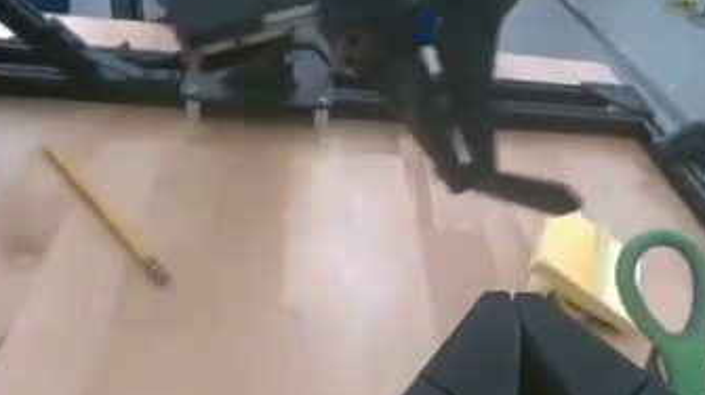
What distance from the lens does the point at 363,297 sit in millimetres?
430

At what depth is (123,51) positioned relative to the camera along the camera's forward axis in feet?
2.127

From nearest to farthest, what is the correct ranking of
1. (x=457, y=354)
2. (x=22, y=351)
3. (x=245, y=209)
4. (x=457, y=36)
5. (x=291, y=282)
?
(x=457, y=354)
(x=457, y=36)
(x=22, y=351)
(x=291, y=282)
(x=245, y=209)

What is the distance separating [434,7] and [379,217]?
261 mm

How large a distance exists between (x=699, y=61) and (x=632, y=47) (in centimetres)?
35.1

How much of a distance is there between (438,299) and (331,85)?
0.872 ft

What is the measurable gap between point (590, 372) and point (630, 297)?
0.686 feet

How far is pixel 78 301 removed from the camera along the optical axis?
1.356 feet

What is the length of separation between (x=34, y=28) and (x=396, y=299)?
378mm

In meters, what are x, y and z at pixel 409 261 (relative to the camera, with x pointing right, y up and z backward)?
(0.041, -0.044, -0.463)

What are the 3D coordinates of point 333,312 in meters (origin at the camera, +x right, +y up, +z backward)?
(-0.010, -0.070, -0.418)

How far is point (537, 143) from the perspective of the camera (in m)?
0.620

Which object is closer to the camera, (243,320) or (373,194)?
(243,320)

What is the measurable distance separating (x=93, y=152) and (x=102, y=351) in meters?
0.213

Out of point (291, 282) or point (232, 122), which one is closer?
point (291, 282)

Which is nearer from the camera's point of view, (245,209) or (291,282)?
(291,282)

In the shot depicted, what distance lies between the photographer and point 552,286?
0.417 meters

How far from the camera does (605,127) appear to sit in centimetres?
64.0

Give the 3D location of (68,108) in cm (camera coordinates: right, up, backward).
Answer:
(-23.2, 7.4, -60.3)

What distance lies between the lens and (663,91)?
2937mm

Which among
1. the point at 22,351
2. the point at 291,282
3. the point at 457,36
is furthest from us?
the point at 291,282

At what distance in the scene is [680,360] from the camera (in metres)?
0.251

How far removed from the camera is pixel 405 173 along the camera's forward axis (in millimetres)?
556
